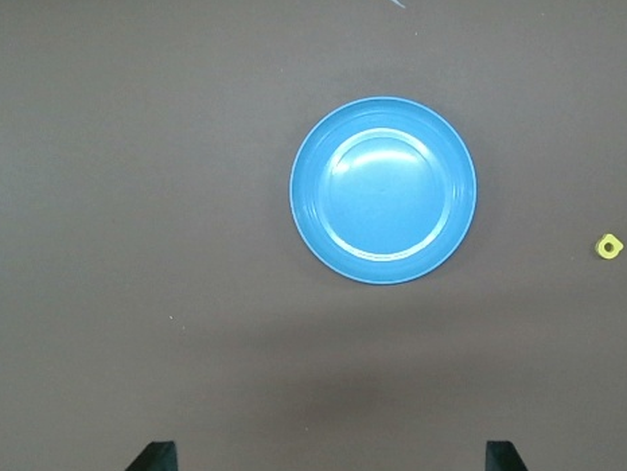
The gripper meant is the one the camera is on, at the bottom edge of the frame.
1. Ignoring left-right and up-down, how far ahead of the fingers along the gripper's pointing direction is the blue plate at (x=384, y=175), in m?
0.416
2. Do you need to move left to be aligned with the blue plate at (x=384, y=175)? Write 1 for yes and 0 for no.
0
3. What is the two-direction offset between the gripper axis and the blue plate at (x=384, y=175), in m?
right by 0.029 and up by 0.114
